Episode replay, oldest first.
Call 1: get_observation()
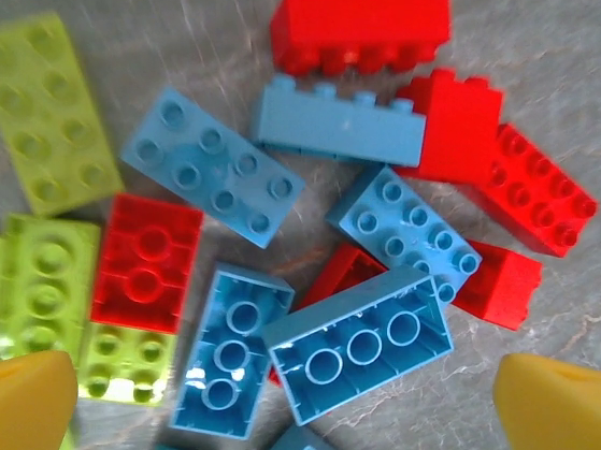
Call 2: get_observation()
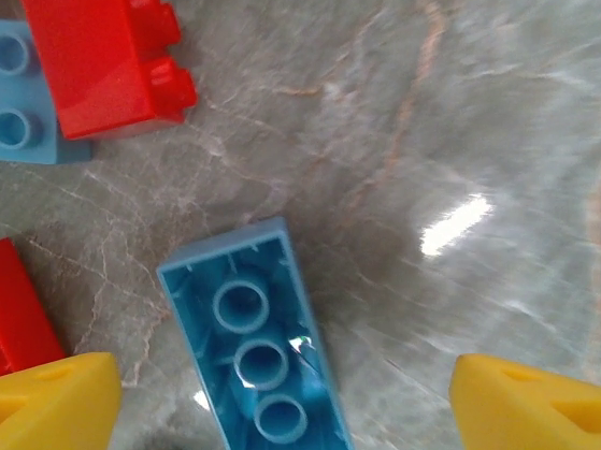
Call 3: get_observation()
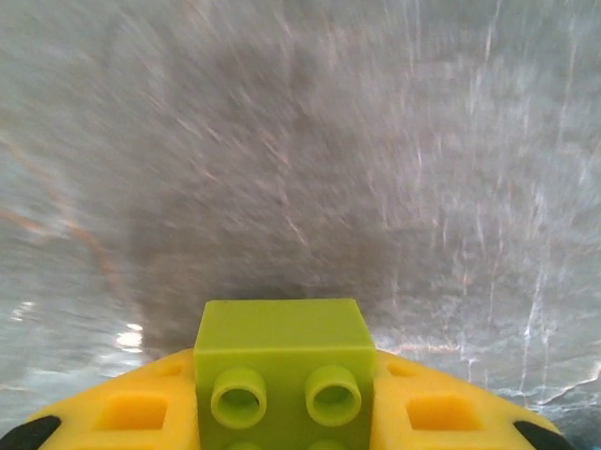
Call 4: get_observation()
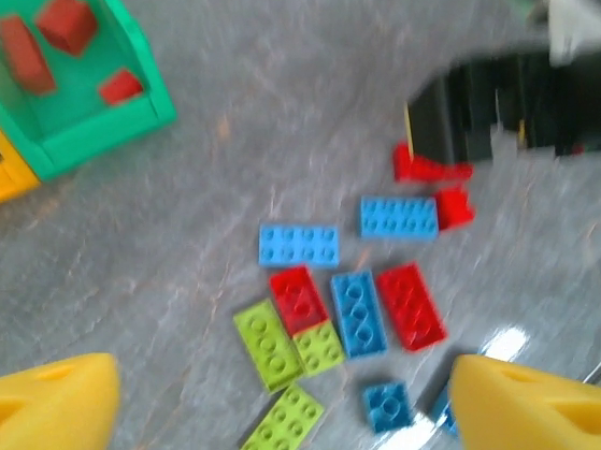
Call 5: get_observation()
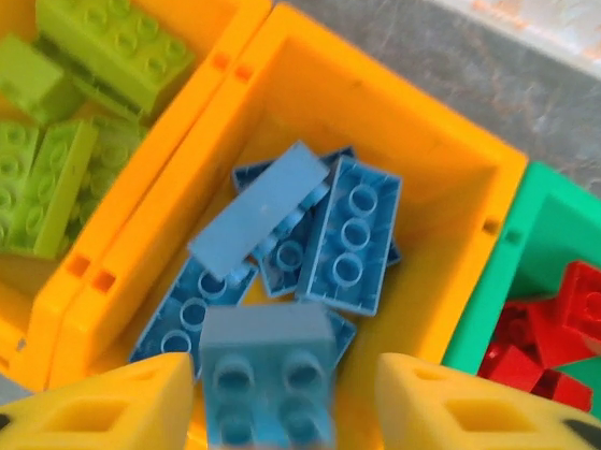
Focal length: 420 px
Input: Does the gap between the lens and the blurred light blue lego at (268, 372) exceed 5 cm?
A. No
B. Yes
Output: B
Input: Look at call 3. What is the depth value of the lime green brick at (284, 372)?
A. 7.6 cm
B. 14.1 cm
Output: A
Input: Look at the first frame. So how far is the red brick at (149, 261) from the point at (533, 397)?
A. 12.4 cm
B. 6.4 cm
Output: A
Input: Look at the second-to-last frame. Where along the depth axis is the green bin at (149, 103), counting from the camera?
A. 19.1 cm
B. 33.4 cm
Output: B
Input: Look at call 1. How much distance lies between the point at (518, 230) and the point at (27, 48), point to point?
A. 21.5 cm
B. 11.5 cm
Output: A
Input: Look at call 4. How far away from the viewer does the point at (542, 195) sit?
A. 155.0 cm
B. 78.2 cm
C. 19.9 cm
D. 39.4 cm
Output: D
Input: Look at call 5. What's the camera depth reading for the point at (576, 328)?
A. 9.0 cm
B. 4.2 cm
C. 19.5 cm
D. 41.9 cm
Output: C
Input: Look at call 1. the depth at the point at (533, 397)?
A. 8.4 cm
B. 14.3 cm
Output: A
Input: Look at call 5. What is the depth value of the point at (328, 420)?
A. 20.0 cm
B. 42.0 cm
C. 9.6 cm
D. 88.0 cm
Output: C
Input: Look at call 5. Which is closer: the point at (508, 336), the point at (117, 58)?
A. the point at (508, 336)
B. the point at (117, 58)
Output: B
